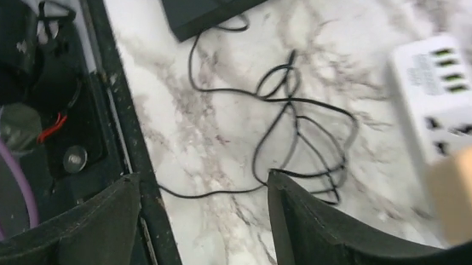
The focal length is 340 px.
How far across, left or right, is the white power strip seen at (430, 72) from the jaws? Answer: 17.1 cm right
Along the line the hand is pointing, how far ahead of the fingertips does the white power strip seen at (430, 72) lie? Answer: 12.2 cm
